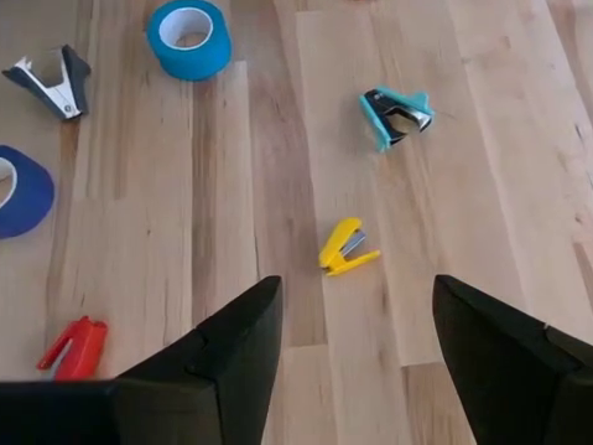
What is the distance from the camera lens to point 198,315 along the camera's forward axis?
27.2cm

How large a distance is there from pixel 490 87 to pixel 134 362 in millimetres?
334

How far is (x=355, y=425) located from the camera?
243mm

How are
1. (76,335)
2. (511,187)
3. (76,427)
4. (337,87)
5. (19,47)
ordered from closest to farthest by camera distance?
(76,427) → (76,335) → (511,187) → (337,87) → (19,47)

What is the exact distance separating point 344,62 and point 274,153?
0.101 m

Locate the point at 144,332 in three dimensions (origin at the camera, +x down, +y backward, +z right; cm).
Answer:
(7.3, -27.1, -10.0)

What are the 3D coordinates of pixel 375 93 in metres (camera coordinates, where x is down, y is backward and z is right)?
(-0.100, -0.306, 0.062)

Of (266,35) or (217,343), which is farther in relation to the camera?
(266,35)

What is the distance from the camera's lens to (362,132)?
1.013 feet

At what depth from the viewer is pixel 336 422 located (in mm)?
245

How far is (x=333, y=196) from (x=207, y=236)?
3.73 inches

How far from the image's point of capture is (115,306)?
0.912 feet

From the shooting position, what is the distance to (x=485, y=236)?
0.275 m

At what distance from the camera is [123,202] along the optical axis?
303 millimetres

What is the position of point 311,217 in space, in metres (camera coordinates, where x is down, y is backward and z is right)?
(-0.004, -0.289, 0.011)

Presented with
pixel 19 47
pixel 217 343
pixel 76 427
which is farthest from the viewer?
pixel 19 47

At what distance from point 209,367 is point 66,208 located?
289 mm

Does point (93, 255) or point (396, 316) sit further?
point (93, 255)

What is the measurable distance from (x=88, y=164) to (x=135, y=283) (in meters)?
0.103

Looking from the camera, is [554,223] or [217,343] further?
[554,223]

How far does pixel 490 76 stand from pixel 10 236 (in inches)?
15.16

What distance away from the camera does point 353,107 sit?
31.6cm

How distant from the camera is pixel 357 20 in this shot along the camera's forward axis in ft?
1.130
